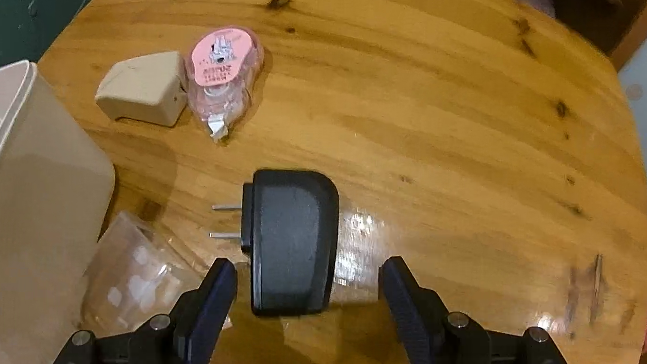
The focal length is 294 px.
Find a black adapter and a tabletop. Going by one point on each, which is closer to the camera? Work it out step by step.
Black adapter: at (292, 241), depth ≈ 10.8 cm
Tabletop: at (448, 113), depth ≈ 15.5 cm
Compare the depths: 10.8 < 15.5
Closer: black adapter
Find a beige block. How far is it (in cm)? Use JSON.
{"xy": [143, 89], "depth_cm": 14.0}
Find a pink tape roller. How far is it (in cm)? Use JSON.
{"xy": [223, 75], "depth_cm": 14.8}
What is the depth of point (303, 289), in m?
0.102
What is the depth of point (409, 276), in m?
0.099
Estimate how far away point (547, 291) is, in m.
0.114
